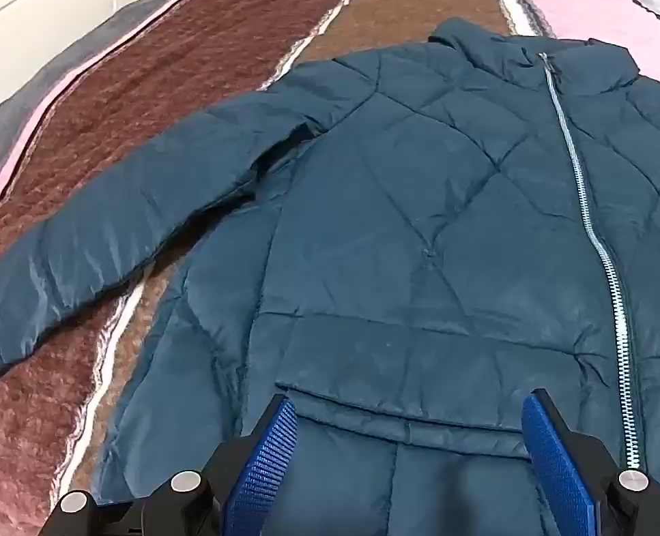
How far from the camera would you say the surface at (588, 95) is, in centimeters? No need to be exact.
35 cm.

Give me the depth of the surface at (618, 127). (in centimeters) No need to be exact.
Its depth is about 31 cm.

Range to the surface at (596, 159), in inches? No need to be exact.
Somewhere near 11 in.

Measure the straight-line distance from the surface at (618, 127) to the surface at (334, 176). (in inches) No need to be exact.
~11 in

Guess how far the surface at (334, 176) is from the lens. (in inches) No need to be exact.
Roughly 12 in from the viewpoint.

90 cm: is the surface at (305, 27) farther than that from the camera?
No

